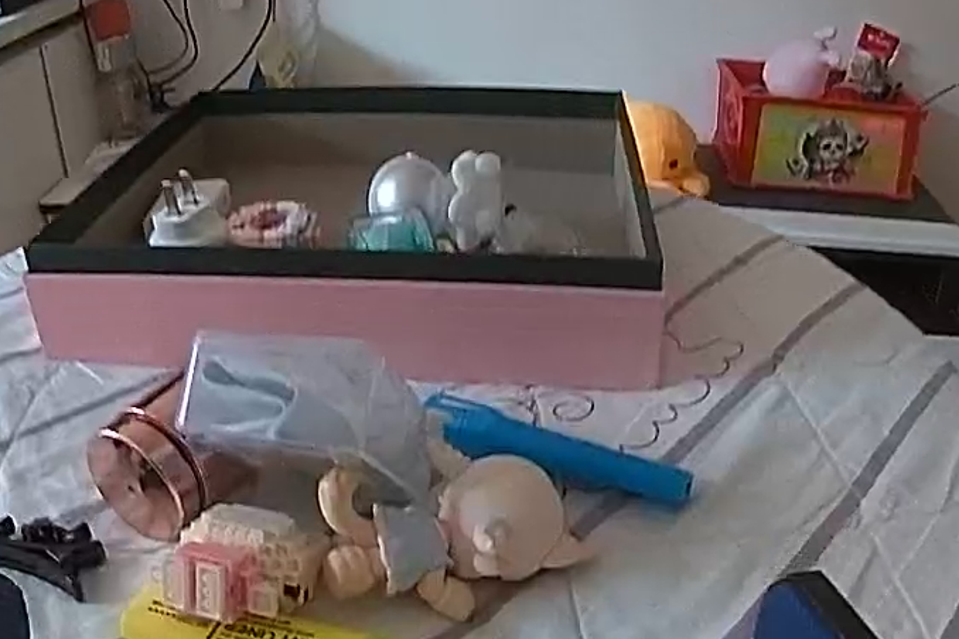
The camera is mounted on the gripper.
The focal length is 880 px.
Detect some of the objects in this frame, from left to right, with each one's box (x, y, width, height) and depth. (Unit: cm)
1. pink box: [25, 88, 638, 301]; 34.0 cm
2. rose gold tape roll: [88, 376, 165, 167]; 28.8 cm
3. clear plastic packet: [178, 331, 255, 172]; 24.5 cm
4. white toy figurine: [318, 455, 273, 167]; 25.7 cm
5. white toy figurine: [366, 151, 89, 79]; 44.2 cm
6. blue marker: [427, 392, 266, 114]; 31.0 cm
7. white toy figurine: [448, 150, 56, 100]; 42.9 cm
8. red toy box: [713, 59, 213, 142]; 123.2 cm

